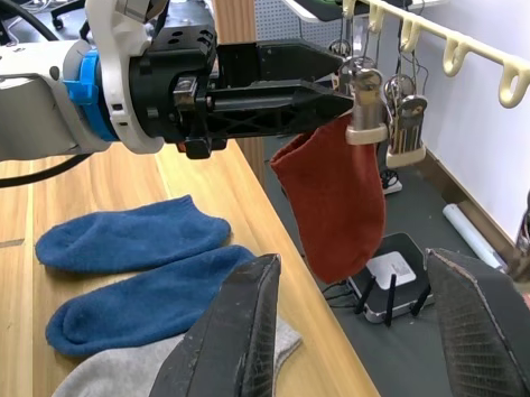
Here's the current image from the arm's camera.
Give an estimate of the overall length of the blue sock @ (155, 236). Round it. 0.18 m
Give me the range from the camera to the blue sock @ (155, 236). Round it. 0.45 m
